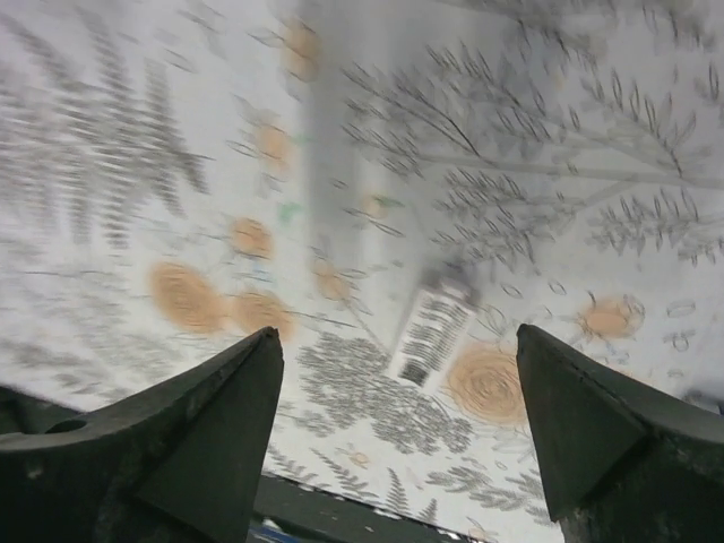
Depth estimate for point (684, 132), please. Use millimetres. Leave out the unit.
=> 127
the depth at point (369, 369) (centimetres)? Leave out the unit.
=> 21.5
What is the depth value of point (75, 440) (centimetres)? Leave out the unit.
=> 6.7
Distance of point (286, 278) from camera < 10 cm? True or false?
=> False
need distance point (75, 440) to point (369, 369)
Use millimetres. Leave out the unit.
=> 155
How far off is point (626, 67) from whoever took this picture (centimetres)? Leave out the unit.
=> 12.5
